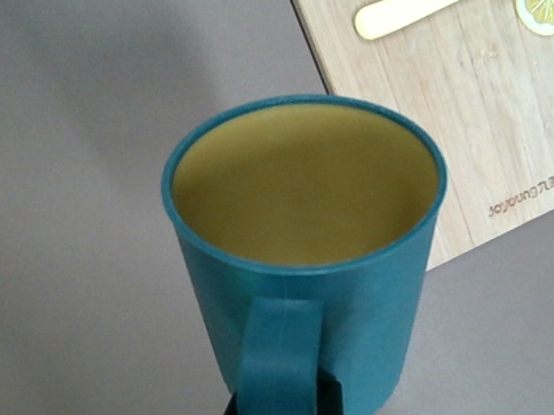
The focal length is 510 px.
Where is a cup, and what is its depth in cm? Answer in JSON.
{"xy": [303, 198], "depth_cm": 20.5}
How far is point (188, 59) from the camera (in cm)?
36.0
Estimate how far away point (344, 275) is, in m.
0.13
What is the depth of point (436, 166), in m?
0.16
